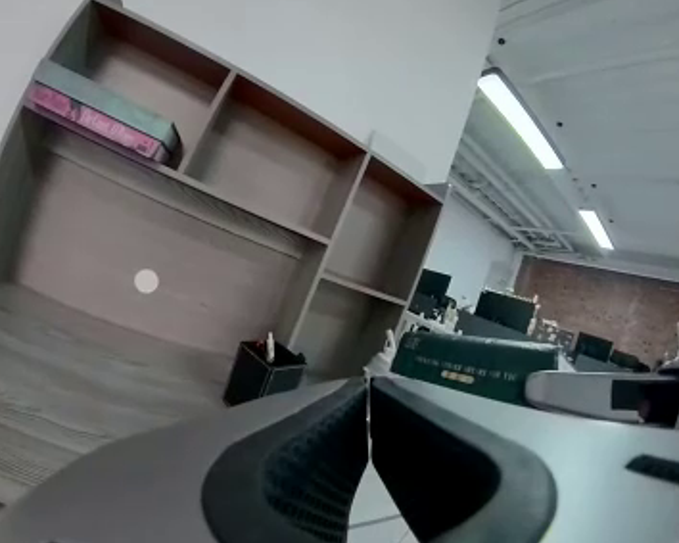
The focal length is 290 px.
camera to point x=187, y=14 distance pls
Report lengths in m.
0.452 meters.
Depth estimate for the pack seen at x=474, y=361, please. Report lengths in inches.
8.7 inches.
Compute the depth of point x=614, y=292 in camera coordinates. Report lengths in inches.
146.9 inches.
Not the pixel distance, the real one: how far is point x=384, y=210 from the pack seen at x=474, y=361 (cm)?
59.9 centimeters.
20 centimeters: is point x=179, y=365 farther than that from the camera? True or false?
True.
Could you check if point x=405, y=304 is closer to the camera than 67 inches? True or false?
True.
